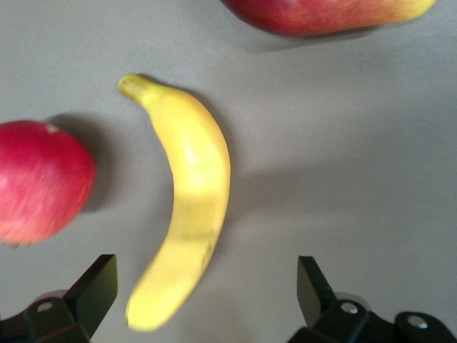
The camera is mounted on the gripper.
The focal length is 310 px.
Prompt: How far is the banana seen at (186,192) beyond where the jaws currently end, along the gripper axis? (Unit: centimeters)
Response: ~3.4 centimeters.

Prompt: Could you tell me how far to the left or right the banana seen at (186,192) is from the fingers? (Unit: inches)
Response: Left: 0.6 inches.

